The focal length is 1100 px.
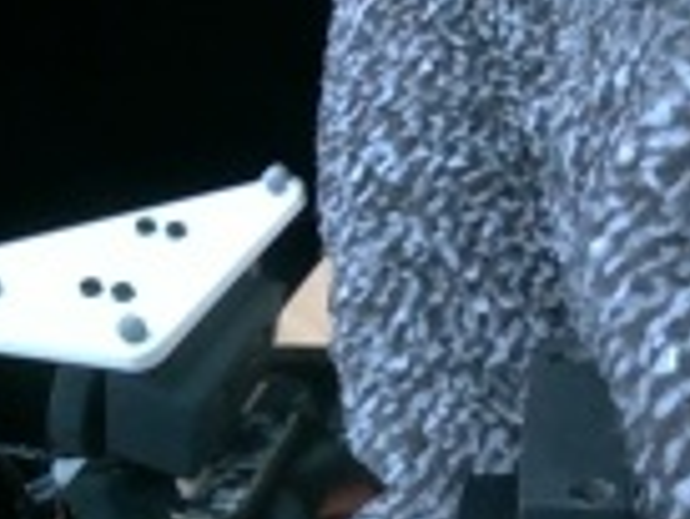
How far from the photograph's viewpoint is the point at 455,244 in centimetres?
10.8

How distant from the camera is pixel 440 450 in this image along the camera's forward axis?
10.7 centimetres

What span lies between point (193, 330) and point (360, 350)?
5.29 inches

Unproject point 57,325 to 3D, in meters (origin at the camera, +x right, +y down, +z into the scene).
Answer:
(-0.055, 0.014, 0.236)

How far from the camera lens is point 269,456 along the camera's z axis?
258 millimetres

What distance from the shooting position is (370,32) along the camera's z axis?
0.388ft

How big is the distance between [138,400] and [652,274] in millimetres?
173

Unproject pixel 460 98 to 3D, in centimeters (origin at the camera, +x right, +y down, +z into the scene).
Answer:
(1.2, -1.6, 10.9)

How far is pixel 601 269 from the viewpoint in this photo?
3.21 inches

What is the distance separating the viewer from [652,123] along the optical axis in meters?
0.079

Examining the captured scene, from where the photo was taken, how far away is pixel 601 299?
0.082m

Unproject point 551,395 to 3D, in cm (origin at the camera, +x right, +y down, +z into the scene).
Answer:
(1.7, 1.1, 8.8)

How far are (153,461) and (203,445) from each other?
0.011 meters

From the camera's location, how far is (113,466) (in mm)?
255

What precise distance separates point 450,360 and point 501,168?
0.76 inches

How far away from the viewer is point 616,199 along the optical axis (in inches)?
3.18
